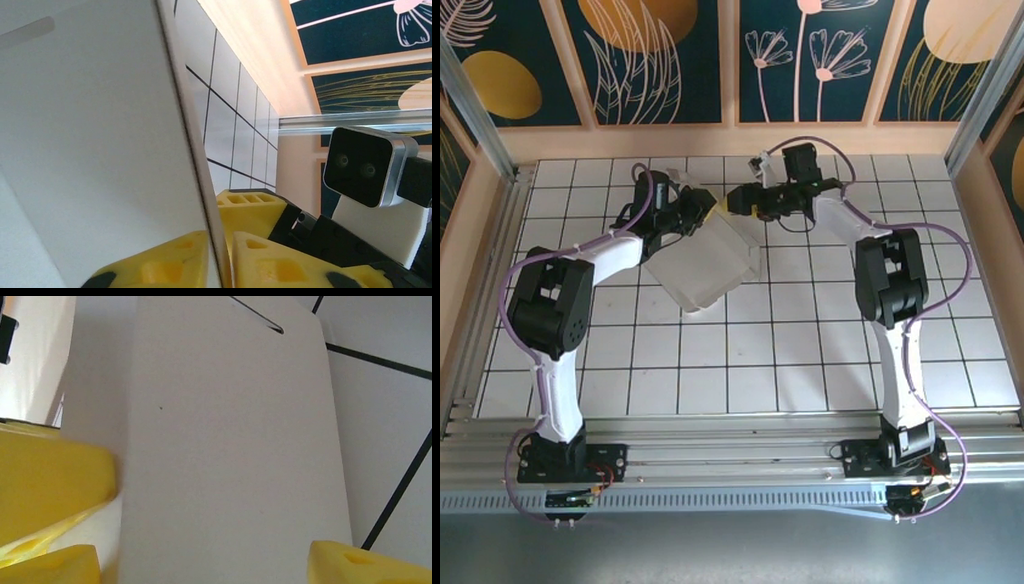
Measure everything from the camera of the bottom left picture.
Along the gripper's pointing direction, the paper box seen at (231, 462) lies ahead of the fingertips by 4.2 cm.
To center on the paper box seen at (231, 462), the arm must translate right.
